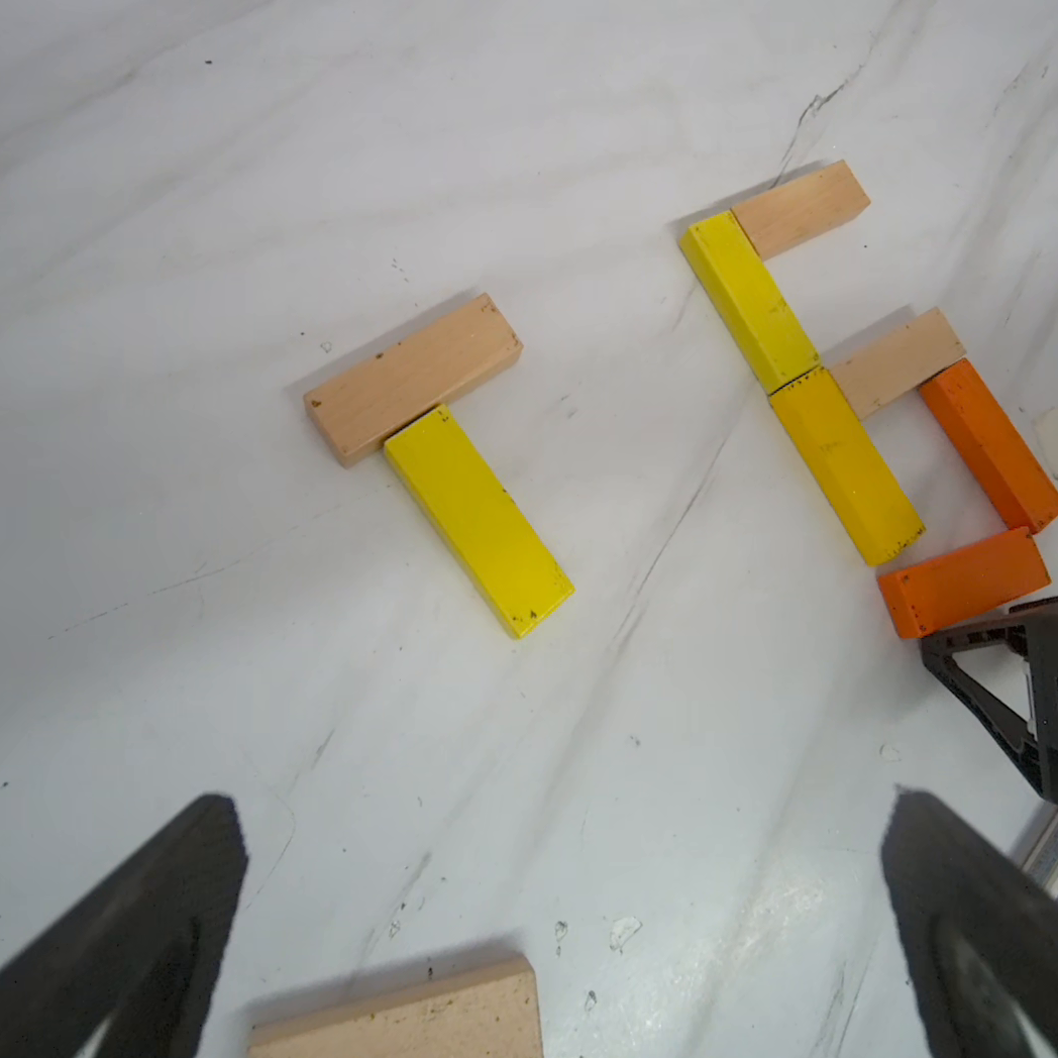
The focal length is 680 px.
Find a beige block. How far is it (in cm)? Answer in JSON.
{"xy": [395, 1022], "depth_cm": 21.3}
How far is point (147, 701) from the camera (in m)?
0.23
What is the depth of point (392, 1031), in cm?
21.3
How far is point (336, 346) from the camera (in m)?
0.29
